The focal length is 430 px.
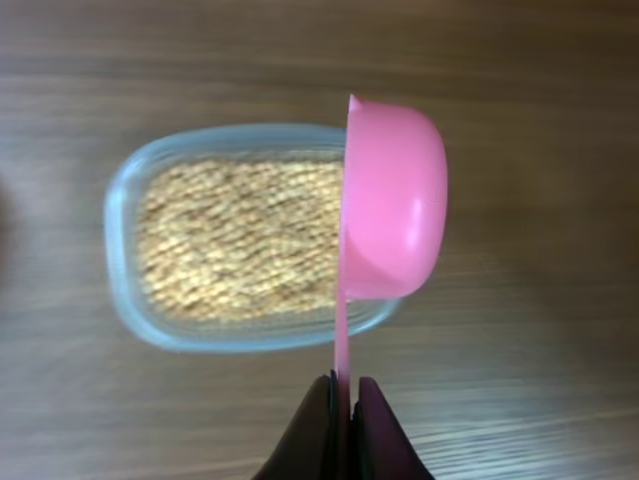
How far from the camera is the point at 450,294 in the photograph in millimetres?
326

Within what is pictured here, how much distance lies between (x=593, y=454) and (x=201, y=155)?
384mm

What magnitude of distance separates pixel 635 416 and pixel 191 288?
14.78 inches

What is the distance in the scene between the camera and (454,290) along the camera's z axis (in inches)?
12.85

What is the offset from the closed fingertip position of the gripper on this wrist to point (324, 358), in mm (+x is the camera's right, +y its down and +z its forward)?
(-2, 51, 222)

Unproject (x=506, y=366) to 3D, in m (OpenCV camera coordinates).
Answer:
(0.149, 0.100, 0.333)

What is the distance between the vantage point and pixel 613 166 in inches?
13.28

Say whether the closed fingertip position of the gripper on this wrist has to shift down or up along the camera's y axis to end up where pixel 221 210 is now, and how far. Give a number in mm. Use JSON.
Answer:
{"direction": "up", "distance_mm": 52}

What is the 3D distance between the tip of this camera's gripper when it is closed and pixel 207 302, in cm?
17.5

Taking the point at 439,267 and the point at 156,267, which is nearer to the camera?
the point at 156,267

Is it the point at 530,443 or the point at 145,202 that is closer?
the point at 145,202

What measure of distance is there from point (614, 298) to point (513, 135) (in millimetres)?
161

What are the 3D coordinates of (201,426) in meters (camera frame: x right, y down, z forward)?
(-0.083, 0.131, 0.309)

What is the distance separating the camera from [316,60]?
308 millimetres

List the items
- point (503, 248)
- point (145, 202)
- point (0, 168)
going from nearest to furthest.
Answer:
1. point (145, 202)
2. point (0, 168)
3. point (503, 248)

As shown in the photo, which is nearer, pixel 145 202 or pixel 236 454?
pixel 145 202

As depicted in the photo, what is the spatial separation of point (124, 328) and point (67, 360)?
0.136 feet

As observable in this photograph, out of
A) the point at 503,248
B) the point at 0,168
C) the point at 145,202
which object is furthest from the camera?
the point at 503,248

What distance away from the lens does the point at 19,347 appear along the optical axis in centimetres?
29.4

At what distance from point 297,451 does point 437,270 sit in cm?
27.7

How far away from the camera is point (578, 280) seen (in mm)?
338

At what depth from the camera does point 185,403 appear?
307mm

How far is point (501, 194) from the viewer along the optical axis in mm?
328

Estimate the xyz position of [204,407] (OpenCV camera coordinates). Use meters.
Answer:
(-0.081, 0.118, 0.309)

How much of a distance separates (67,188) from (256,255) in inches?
5.43

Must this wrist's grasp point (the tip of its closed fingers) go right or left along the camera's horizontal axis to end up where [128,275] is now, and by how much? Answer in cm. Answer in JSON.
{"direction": "left", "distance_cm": 10.5}

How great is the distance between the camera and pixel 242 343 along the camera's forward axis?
240 millimetres
